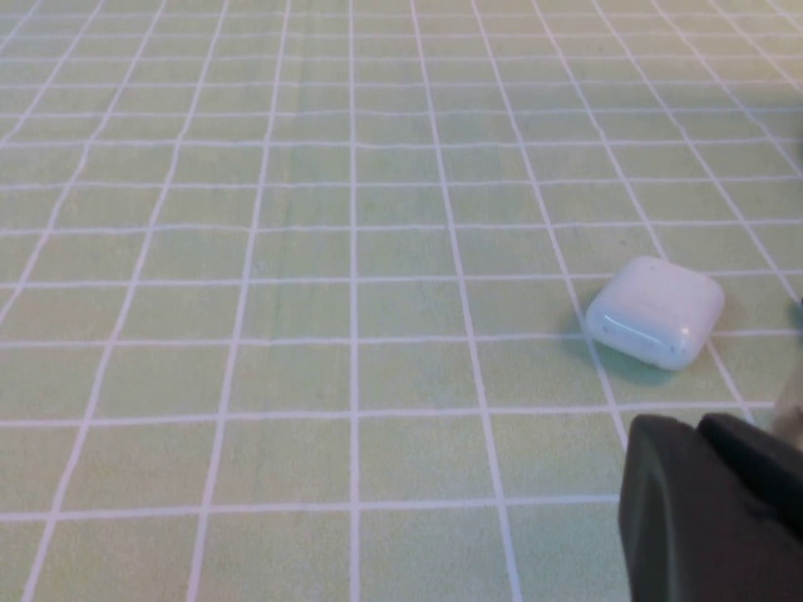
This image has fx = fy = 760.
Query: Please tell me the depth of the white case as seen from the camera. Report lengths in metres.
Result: approx. 0.29 m
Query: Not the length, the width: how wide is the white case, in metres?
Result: approx. 0.04 m
